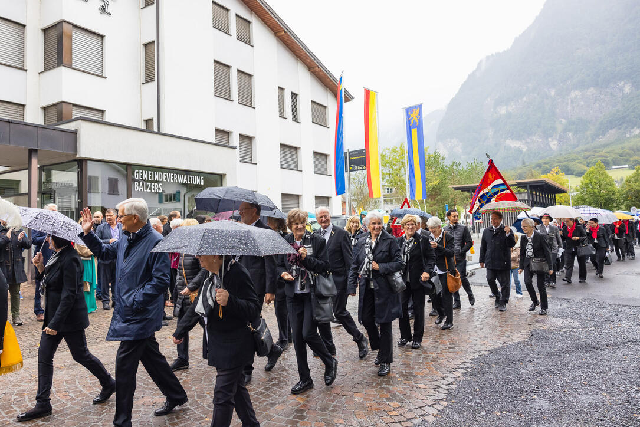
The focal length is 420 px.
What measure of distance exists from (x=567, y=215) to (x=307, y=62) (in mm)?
18850

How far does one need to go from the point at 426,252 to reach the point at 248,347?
387 centimetres

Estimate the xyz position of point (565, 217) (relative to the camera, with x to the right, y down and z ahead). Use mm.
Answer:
(6368, 99, 10984)

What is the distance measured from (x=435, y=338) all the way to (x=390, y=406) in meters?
2.81

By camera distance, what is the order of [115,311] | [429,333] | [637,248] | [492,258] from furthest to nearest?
1. [637,248]
2. [492,258]
3. [429,333]
4. [115,311]

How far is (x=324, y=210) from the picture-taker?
5754mm

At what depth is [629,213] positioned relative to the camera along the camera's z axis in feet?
77.7

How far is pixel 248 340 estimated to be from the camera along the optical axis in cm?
331

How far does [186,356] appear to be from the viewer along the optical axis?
542cm

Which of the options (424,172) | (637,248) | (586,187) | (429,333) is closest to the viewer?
(429,333)

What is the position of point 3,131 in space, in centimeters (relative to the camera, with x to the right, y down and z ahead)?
(-866, -225, 1162)

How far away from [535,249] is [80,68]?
642 inches

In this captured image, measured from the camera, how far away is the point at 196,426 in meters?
3.83

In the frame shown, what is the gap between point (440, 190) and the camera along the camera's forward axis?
5309 cm

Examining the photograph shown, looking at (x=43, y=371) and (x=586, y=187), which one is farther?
(x=586, y=187)

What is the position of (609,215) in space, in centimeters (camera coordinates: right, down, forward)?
(1036, 7, 1521)

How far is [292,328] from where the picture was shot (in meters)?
4.88

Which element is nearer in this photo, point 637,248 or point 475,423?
point 475,423

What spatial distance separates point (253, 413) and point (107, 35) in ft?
59.0

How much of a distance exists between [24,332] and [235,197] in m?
4.58

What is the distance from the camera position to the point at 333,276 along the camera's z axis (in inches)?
234

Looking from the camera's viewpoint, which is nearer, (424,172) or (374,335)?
(374,335)

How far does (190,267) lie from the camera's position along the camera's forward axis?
16.6ft
